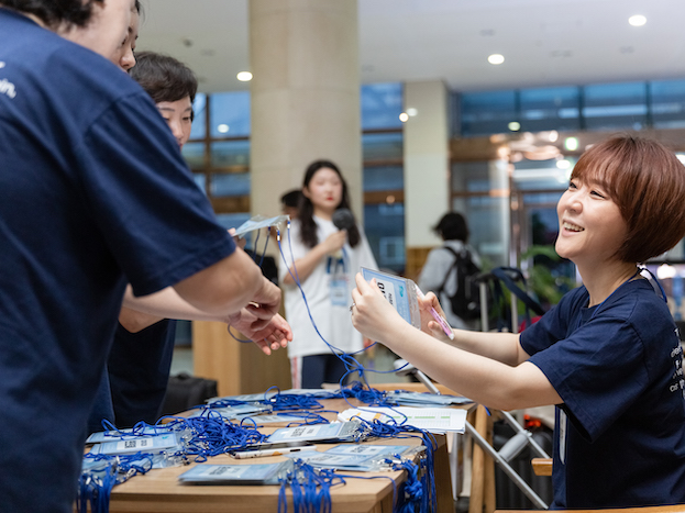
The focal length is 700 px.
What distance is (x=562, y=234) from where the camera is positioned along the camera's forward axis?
149 cm

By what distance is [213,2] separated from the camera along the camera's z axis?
8.32 m

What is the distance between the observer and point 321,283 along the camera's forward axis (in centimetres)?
357

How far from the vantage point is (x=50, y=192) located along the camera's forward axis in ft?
2.75

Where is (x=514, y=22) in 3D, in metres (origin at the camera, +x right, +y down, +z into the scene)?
(2.21, -3.02, 8.93)

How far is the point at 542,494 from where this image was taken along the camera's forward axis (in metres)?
2.41

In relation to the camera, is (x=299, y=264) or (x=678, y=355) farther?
(x=299, y=264)

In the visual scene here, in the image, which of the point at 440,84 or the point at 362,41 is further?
the point at 440,84

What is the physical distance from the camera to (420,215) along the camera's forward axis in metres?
12.0

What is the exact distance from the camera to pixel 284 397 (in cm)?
185

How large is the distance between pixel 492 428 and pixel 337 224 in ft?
4.75

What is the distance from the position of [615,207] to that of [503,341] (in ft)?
1.50

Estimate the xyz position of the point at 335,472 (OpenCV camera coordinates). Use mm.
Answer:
(-10, 337, 1082)

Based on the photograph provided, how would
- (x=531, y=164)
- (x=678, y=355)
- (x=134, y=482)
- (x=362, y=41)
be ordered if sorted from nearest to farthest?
1. (x=134, y=482)
2. (x=678, y=355)
3. (x=362, y=41)
4. (x=531, y=164)

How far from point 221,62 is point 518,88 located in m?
5.23

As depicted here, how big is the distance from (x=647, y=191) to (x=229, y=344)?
3.45 meters

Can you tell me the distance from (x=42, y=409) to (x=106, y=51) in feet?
1.60

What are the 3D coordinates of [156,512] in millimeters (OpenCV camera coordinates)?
(-279, 386, 1053)

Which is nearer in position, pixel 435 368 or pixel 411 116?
pixel 435 368

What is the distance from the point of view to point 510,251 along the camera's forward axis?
12190 millimetres

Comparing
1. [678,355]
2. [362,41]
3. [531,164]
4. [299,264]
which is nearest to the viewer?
[678,355]

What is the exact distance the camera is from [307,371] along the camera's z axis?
11.2 ft

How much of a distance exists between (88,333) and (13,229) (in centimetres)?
16
